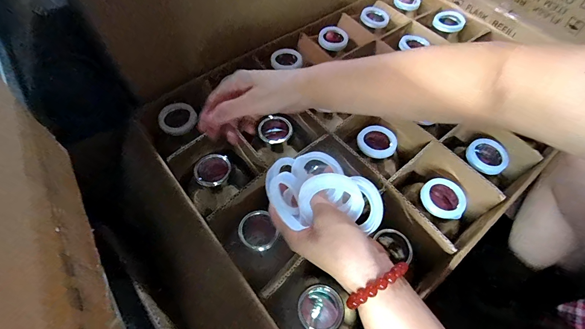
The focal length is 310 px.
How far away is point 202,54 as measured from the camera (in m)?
0.517

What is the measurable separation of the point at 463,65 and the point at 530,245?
1.387ft

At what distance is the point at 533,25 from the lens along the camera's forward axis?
65.5cm

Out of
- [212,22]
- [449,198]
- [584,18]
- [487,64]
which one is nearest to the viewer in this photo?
[487,64]

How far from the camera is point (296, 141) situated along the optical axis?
513 millimetres

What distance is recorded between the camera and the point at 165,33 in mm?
472

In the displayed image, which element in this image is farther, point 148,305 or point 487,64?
point 148,305

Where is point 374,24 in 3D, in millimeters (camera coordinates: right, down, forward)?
(167, -285, 638)

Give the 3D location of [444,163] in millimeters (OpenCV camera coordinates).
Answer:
(230, -2, 471)

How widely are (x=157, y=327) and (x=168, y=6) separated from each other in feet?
1.485

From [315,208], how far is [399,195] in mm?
169

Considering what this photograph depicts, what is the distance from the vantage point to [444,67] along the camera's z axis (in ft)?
1.046

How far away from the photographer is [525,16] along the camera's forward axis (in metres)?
0.658

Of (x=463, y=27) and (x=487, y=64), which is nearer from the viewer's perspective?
(x=487, y=64)

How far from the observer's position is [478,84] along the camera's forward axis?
30.7 centimetres

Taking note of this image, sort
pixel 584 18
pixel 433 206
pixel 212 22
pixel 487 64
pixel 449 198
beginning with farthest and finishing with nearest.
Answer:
pixel 584 18 > pixel 212 22 > pixel 449 198 > pixel 433 206 > pixel 487 64

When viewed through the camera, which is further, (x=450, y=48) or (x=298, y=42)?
(x=298, y=42)

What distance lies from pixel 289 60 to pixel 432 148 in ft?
1.016

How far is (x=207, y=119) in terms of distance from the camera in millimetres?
355

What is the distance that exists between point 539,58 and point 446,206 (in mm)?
248

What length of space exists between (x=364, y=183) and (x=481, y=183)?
24.6cm

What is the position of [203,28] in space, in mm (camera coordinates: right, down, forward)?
(-146, -222, 508)

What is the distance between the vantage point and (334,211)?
28.6 centimetres
